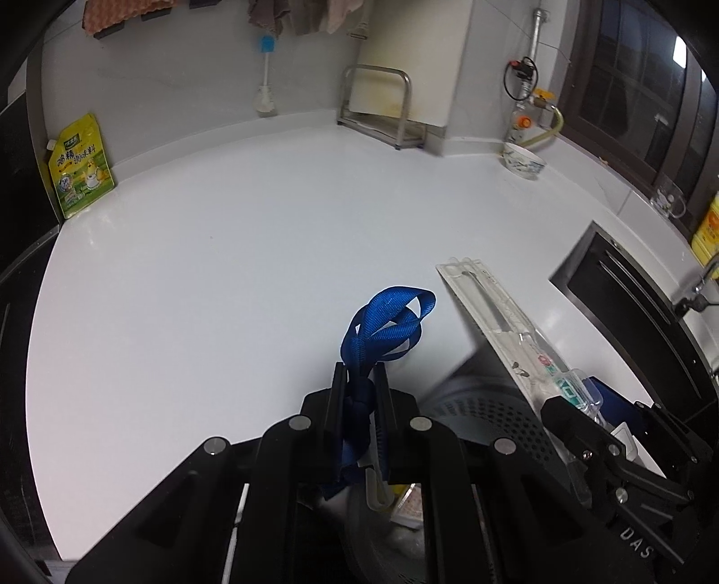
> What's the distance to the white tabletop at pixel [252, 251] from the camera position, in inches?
9.8 inches, roughly.
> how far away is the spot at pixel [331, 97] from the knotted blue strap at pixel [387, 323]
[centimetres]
Approximately 64.7 centimetres.
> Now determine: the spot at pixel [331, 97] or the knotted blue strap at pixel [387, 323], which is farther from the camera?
the spot at pixel [331, 97]
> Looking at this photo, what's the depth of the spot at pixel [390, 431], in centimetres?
Roughly 7.6 centimetres from the viewpoint.
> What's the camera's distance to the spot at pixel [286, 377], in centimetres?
It's roughly 17.5 centimetres from the lens.
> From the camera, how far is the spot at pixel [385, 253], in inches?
The depth is 10.6 inches.
